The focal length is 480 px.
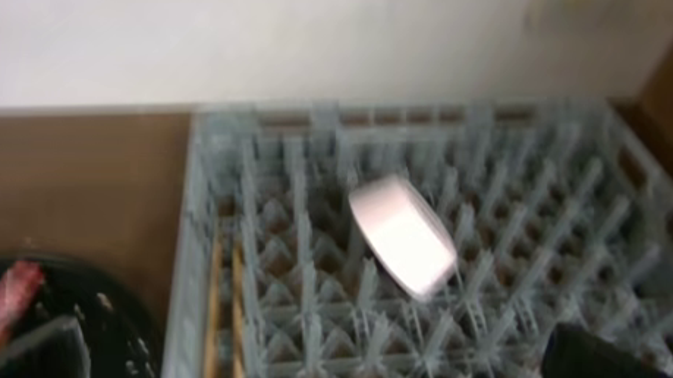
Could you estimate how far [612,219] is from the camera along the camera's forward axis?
1.758 ft

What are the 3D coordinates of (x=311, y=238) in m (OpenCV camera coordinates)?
(-0.029, 0.054, 0.534)

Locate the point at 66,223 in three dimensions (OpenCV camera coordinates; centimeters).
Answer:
(-31.6, 4.1, 53.9)

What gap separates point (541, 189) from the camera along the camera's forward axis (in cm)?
58.5

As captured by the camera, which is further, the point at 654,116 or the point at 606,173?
the point at 654,116

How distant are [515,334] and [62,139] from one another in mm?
612

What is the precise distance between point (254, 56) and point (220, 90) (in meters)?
0.07

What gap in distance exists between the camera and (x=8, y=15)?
55.3 centimetres

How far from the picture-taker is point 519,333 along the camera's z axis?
0.47 m

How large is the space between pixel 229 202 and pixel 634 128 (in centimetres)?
60.0

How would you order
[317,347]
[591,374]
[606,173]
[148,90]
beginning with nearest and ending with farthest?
1. [591,374]
2. [317,347]
3. [606,173]
4. [148,90]

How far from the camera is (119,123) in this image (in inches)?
26.17

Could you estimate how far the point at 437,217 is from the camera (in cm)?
56.0

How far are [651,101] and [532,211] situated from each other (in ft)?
1.16

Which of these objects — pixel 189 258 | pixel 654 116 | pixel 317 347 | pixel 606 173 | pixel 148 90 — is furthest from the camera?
pixel 654 116

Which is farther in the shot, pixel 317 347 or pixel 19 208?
pixel 19 208

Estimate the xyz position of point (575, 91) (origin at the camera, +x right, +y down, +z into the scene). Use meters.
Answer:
(0.375, -0.154, 0.763)

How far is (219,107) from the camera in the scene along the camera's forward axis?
69.4 centimetres

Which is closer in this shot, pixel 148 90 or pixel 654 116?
pixel 148 90

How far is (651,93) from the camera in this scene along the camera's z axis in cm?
75.2

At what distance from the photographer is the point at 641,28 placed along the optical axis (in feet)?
2.28

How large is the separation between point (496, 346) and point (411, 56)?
0.40 m

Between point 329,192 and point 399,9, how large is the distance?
0.26 m
